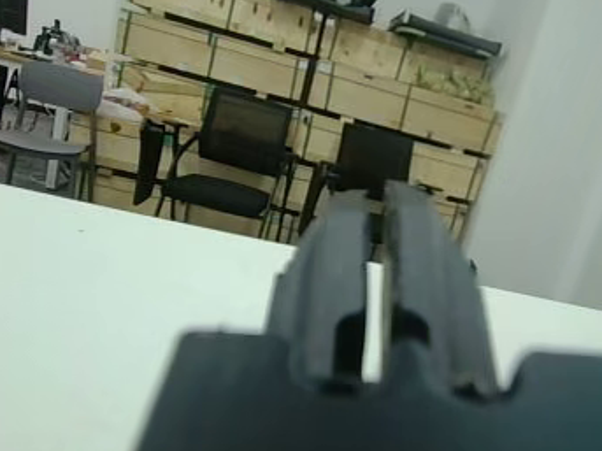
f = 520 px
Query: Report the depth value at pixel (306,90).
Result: About 2979 millimeters
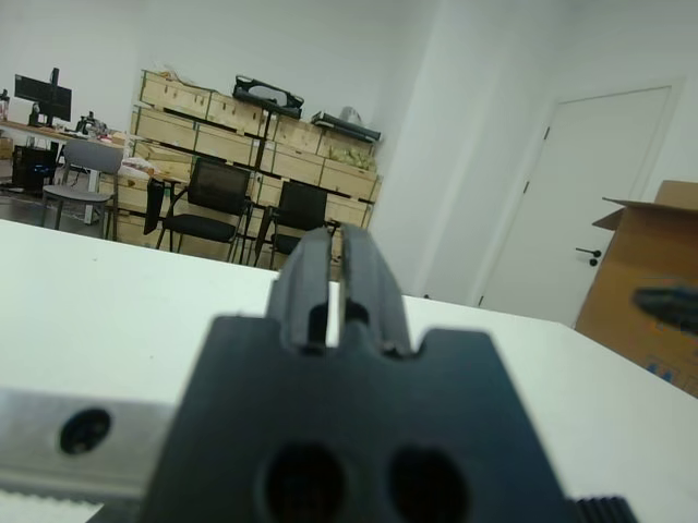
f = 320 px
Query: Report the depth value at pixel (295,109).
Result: About 2839 millimeters
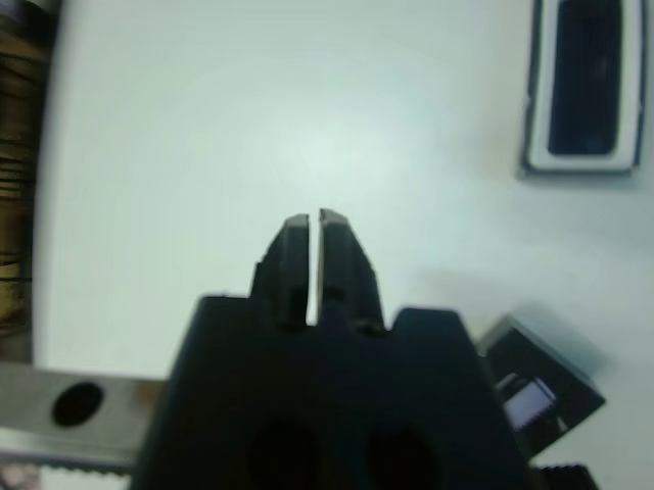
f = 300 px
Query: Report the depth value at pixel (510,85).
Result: About 178 millimeters
